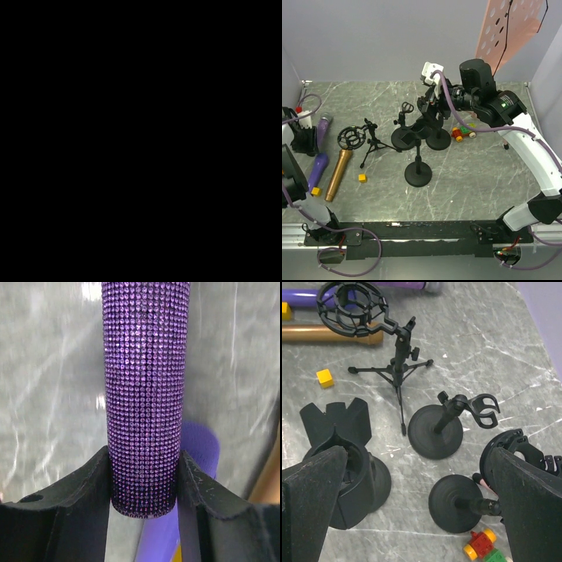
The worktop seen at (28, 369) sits 0.18m from the camera.
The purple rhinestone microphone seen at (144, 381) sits 0.10m from the camera.
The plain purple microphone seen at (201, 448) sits 0.16m from the camera.
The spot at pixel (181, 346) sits 0.11m from the camera.
